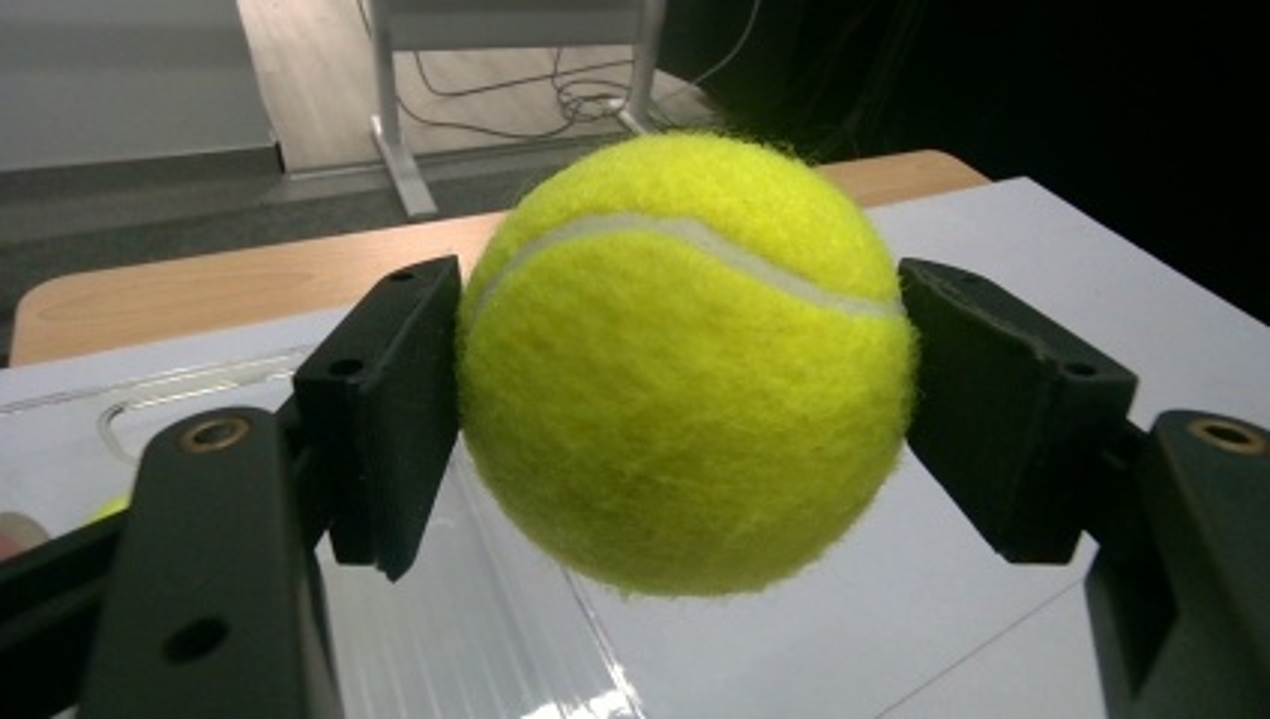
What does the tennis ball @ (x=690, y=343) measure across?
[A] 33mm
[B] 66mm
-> B
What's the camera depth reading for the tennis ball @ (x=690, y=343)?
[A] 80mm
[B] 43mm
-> A
